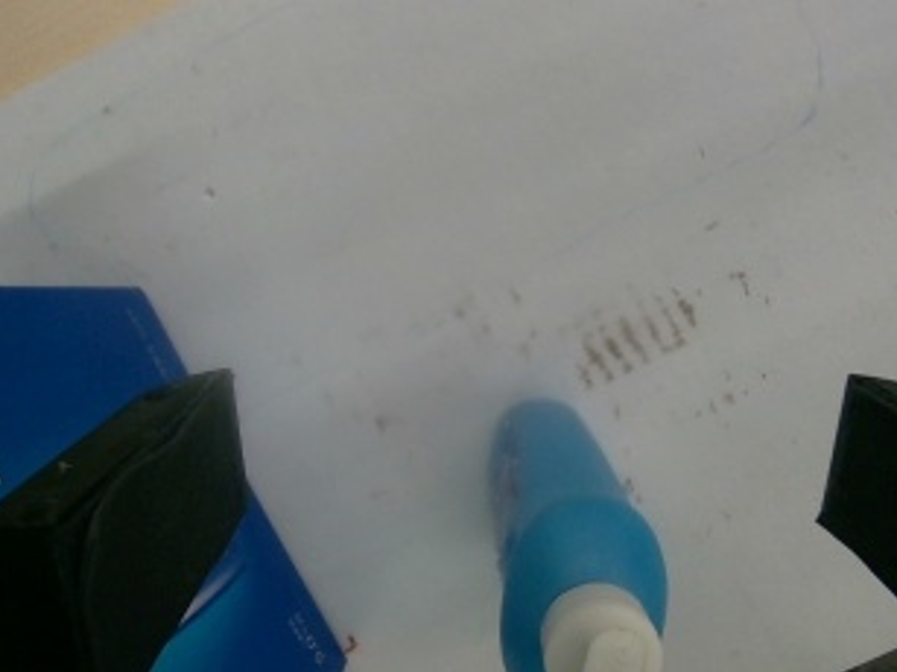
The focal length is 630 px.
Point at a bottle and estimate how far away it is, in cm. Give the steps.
Location: (582, 562)
Edge pixels: (501, 555), (659, 545)
Size in pixels = √((659 − 501)² + (555 − 545)²) = 158 px
Actual size ≈ 5.0 cm
Distance = focal length × actual size / size in pixels = 630 × 5.0 / 158 = 19.9 cm
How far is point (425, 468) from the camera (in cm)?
35.7
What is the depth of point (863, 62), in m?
0.33
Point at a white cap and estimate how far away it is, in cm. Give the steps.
Location: (597, 635)
Edge pixels: (544, 642), (661, 642)
Size in pixels = 661 − 544 = 117 px
Actual size ≈ 3.1 cm
Distance = focal length × actual size / size in pixels = 630 × 3.1 / 117 = 16.7 cm
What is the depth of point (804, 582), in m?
0.36
